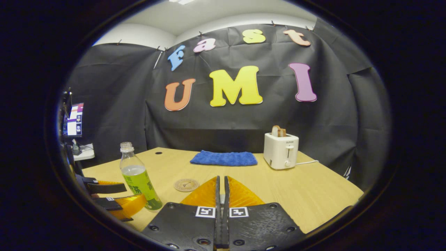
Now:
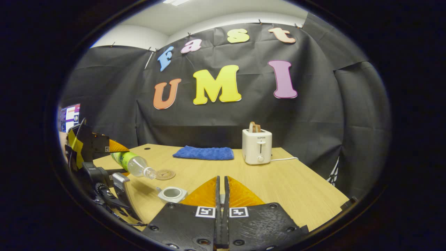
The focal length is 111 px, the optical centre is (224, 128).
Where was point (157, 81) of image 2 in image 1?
[168, 81]
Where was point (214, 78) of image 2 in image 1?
[233, 79]
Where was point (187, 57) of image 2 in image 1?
[201, 56]
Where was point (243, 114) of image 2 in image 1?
[264, 117]
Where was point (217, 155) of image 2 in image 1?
[239, 160]
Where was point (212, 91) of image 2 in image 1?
[231, 92]
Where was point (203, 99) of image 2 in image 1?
[221, 100]
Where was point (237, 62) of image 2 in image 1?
[256, 63]
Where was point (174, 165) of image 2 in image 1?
[194, 172]
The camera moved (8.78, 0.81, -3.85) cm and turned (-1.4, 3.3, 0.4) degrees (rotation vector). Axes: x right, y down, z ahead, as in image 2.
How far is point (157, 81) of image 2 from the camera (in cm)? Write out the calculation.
In image 1: (168, 81)
Lens distortion: too large to triangulate
Depth by eye ~ 90.3 cm
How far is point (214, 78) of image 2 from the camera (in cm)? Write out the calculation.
In image 1: (233, 79)
Lens distortion: too large to triangulate
Depth by eye ~ 73.3 cm
